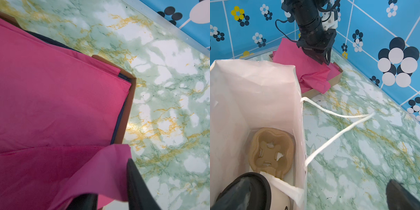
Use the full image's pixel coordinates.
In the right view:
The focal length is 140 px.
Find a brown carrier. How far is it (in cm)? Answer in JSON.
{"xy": [271, 150], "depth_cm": 38.3}
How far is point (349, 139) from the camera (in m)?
0.453
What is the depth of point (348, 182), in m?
0.385
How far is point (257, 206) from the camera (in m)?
0.208
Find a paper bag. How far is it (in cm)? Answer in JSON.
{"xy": [235, 88], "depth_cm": 23.7}
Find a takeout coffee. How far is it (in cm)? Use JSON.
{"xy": [277, 203], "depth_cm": 24.9}
